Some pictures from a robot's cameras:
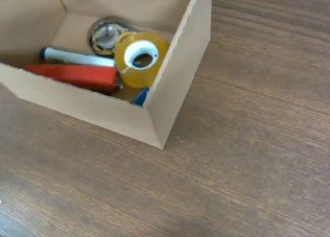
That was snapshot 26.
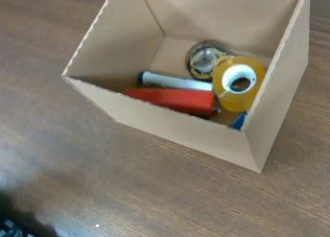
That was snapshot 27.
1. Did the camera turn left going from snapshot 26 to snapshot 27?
yes
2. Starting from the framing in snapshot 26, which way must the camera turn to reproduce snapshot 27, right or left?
left
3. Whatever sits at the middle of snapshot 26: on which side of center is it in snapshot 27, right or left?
right
